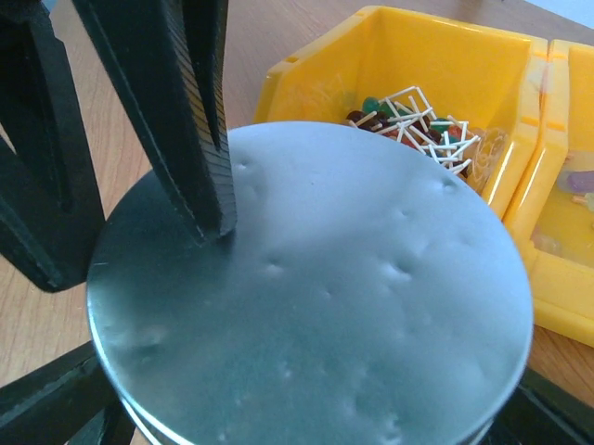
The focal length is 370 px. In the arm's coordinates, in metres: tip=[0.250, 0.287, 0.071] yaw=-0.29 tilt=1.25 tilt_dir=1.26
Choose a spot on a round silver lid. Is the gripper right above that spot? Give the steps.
Round silver lid: at (359, 314)
Spot straight below the gripper: (301, 350)
Offset right in the image ≈ 0.008 m
Offset up in the image ≈ -0.011 m (as if seen from straight overhead; perspective puts the point's pixel above the landing spot)
Image right, in the arm's axes = (cos(yaw), sin(yaw)) = (cos(-0.29), sin(-0.29)) = (0.958, -0.286)
Image up, in the arm's axes = (-sin(yaw), cos(yaw)) = (0.286, 0.958)
Move = offset right × image right + offset up × image up = 0.008 × (0.958, -0.286) + (-0.011) × (0.286, 0.958) = (0.005, -0.013) m
Goal = tip + move = (0.250, 0.287) + (0.005, -0.013) = (0.255, 0.274) m
Distance to move = √(0.005² + (-0.013)²) = 0.014 m
Lined up (within 0.02 m)? 0.014 < 0.02, so yes
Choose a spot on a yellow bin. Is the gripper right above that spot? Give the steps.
Yellow bin: at (479, 74)
Spot straight below the gripper: (301, 350)
Offset right in the image ≈ 0.120 m
Offset up in the image ≈ 0.206 m
Image right, in the arm's axes = (cos(yaw), sin(yaw)) = (cos(-0.29), sin(-0.29)) = (0.958, -0.286)
Image up, in the arm's axes = (-sin(yaw), cos(yaw)) = (0.286, 0.958)
Move = offset right × image right + offset up × image up = 0.120 × (0.958, -0.286) + 0.206 × (0.286, 0.958) = (0.174, 0.163) m
Goal = tip + move = (0.250, 0.287) + (0.174, 0.163) = (0.424, 0.450) m
Distance to move = √(0.174² + 0.163²) = 0.238 m
Lined up (within 0.02 m)? 0.238 ≥ 0.02, so no
